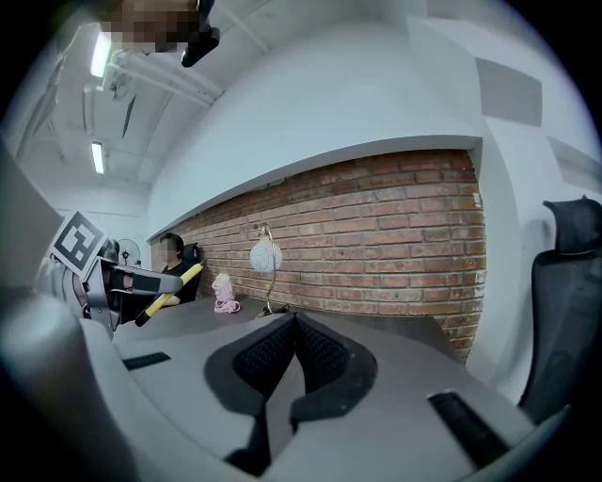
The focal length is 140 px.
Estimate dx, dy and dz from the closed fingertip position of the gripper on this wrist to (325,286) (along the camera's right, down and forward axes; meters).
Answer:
(0.137, 0.143, 0.520)

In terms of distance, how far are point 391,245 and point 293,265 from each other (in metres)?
0.453

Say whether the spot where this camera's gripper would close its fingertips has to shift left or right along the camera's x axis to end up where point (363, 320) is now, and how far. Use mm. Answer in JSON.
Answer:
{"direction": "right", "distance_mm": 266}

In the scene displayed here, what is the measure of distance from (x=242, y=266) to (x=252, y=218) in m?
0.320

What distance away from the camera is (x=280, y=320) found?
0.095 m

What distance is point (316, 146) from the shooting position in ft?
1.633

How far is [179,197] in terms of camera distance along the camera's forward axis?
1.111 meters

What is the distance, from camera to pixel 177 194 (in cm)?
114.1

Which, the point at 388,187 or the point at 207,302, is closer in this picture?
the point at 388,187

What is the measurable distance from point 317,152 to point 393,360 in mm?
707

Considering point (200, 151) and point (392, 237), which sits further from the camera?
point (200, 151)

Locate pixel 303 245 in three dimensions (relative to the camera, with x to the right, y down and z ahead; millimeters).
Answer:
(28, 7, 685)

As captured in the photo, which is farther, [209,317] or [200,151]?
[200,151]

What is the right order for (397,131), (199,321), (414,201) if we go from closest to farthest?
(397,131), (414,201), (199,321)

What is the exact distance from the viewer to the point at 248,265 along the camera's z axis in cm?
86.1

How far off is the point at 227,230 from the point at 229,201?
0.208 metres

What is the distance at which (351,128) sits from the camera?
432 millimetres

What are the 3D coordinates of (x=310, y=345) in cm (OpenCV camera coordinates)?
(0.9, 7.0, 8.5)

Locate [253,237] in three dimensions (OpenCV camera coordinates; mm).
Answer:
(-268, -37, 842)

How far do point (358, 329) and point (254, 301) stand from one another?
1.885 ft

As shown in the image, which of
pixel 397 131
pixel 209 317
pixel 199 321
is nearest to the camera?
pixel 397 131

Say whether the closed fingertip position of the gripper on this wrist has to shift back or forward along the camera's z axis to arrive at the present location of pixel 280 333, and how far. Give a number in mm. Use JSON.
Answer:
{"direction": "back", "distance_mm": 19}

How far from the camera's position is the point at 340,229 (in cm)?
60.0

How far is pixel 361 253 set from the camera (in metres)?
0.555

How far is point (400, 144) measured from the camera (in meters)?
0.392

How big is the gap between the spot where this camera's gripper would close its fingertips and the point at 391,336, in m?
0.454

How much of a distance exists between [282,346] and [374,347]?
38.2 cm
